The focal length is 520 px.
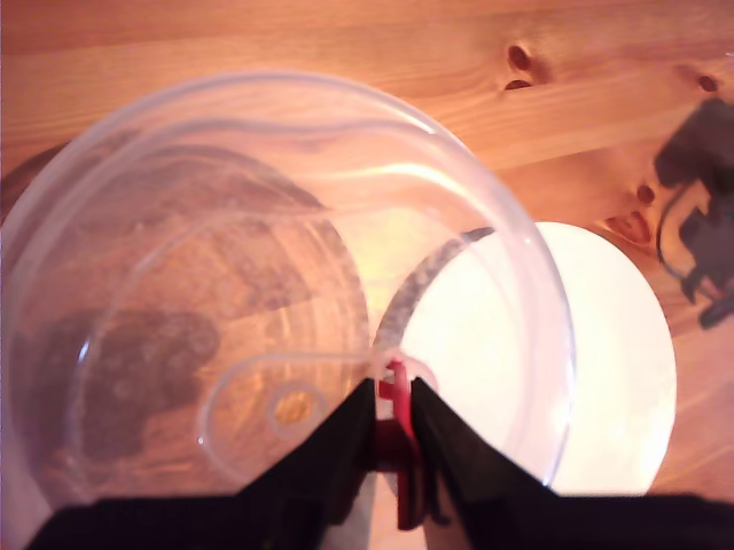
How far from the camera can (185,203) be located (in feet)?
0.881

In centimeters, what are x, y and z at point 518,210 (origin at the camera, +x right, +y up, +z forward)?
(8.5, 4.6, 31.9)

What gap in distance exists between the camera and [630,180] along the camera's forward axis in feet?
1.177

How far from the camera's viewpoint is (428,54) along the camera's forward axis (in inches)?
11.99

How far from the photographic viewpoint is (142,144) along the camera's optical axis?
26.0cm

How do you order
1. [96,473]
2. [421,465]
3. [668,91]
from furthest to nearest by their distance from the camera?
1. [668,91]
2. [96,473]
3. [421,465]

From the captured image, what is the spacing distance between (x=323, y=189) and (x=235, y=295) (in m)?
0.081

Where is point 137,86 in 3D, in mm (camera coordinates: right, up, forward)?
(-116, 95, 249)

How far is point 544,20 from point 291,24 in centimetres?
16.6

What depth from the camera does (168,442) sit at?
25.3 cm

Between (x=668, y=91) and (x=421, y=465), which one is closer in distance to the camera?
(x=421, y=465)

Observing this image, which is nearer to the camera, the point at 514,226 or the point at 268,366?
the point at 268,366

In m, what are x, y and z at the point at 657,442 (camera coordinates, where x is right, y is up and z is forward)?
(0.184, -0.104, 0.345)

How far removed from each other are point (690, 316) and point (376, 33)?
29.2 cm

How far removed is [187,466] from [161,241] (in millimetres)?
113

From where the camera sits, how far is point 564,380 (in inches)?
12.74

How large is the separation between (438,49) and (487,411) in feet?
0.705

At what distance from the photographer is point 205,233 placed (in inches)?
10.72

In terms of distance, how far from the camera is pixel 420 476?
0.356 feet

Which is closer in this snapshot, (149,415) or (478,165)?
(149,415)

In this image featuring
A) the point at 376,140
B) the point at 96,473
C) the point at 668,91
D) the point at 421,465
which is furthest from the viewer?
the point at 668,91

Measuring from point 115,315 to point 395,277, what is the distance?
14.9cm

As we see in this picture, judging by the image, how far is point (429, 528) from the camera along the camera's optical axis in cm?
10.4
